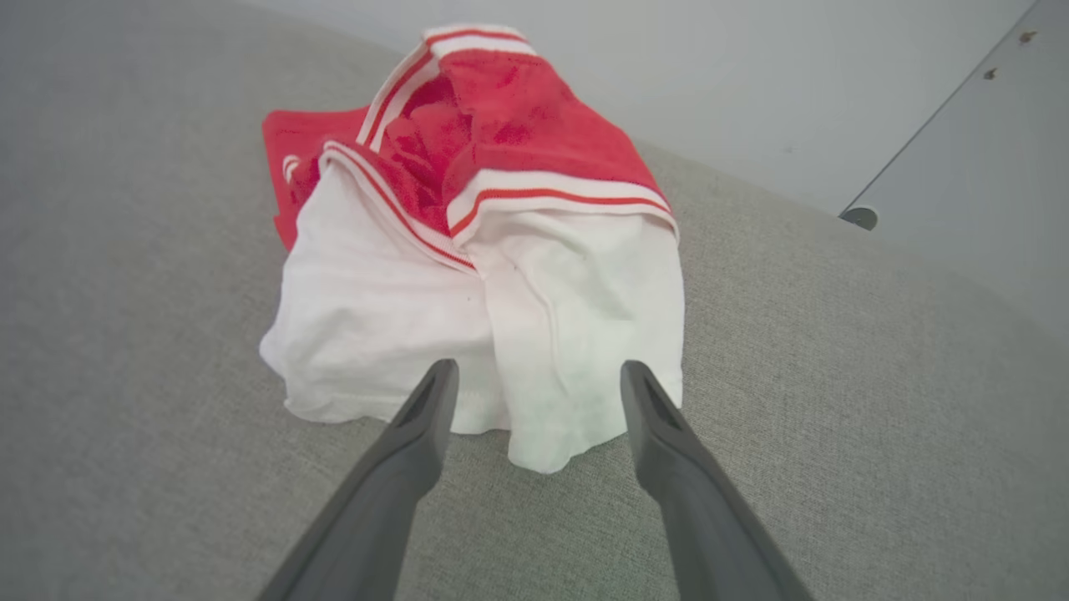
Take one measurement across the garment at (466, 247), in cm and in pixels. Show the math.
Real size ≈ 16.1 cm
Endpoints: (287, 246), (676, 250)
Apparent size = √((676 − 287)² + (250 − 246)²) = 389 px
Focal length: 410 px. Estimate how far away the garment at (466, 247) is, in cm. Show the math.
Distance = focal length × real size ÷ apparent size = 410 × 16.1 ÷ 389 = 17.0 cm
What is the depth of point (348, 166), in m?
0.16
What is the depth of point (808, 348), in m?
0.23
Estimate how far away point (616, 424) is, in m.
0.18
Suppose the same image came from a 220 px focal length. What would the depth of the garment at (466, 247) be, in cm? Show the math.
Distance = focal length × real size ÷ apparent size = 220 × 16.1 ÷ 389 = 9.1 cm
